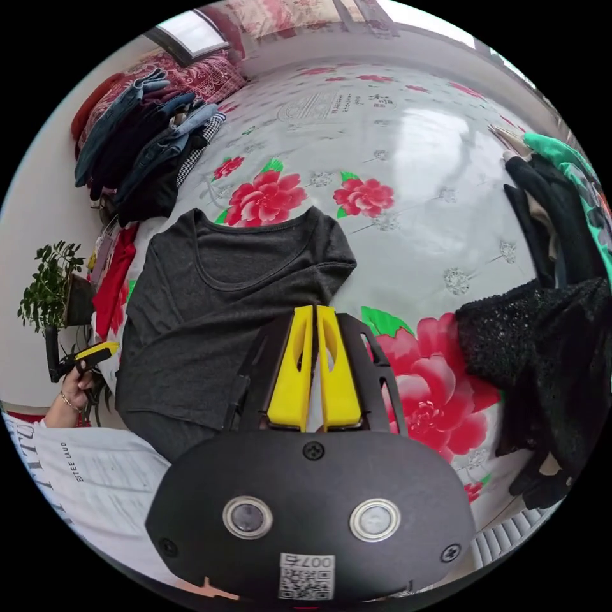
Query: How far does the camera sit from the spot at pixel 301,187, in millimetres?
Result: 217
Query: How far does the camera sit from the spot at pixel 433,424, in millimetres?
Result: 134
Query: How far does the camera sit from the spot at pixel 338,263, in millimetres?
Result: 178
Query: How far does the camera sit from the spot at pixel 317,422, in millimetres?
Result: 167
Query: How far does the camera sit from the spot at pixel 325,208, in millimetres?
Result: 202
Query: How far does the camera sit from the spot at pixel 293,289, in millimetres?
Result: 188
